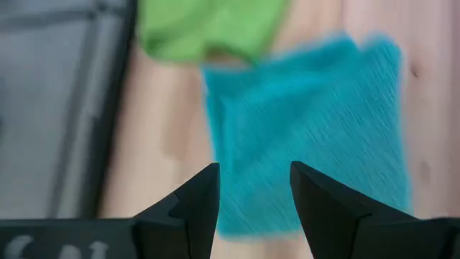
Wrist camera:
Which way should the wrist camera pan, left or right, to bring the teal towel at (305, 108) to the middle of the image?
right
To drop the teal towel at (305, 108) out of the shot soonest, which way should the camera pan, right or left?
left
